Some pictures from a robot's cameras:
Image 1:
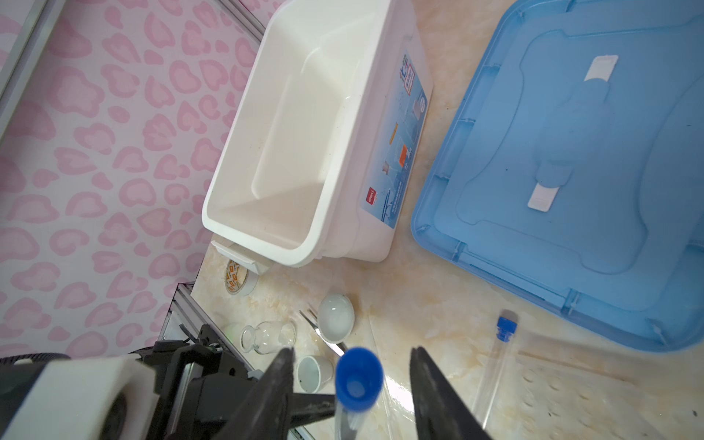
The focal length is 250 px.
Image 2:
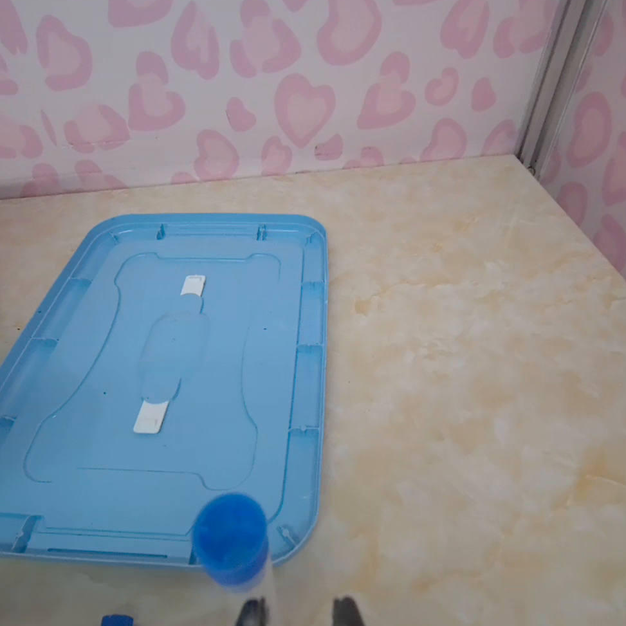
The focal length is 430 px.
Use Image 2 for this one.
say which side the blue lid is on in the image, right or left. Left.
